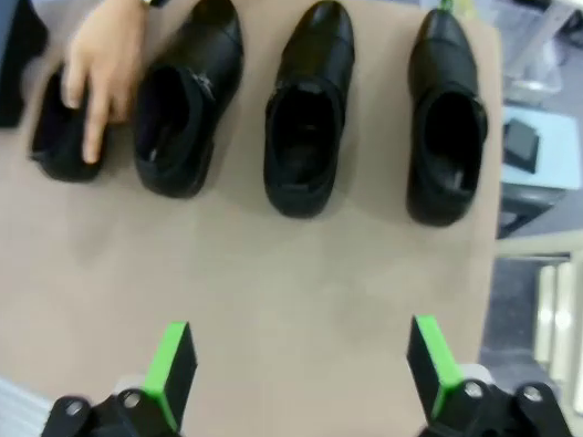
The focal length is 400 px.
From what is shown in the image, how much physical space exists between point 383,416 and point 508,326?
3.504 ft

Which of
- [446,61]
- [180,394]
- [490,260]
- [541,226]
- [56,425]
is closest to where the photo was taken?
[56,425]

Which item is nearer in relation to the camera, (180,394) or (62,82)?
(180,394)

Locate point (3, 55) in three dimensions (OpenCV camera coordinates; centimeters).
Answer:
(-40.1, -22.4, 42.3)

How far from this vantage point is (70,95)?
1.230 feet

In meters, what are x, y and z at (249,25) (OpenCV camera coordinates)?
(-0.055, -0.251, 0.483)

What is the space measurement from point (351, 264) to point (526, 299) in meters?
1.138

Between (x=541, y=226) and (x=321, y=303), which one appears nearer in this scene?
(x=321, y=303)

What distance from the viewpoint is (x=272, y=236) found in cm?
44.4

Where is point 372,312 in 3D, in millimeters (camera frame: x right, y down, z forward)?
(88, 103, 424)

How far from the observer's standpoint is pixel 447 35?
41.3 cm

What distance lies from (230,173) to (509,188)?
72.1 centimetres

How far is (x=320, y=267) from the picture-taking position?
1.429 feet

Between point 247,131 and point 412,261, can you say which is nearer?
point 412,261

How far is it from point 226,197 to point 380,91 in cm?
22.1

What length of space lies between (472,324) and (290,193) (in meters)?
0.256

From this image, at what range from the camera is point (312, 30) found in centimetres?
42.8

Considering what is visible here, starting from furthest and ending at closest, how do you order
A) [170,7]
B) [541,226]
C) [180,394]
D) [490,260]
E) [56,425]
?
[541,226]
[170,7]
[490,260]
[180,394]
[56,425]

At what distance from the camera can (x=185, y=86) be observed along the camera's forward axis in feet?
1.254

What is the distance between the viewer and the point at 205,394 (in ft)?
1.399

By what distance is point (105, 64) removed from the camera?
1.240 ft

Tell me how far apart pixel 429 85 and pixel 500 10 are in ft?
4.409

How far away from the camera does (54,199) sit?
47.4 centimetres
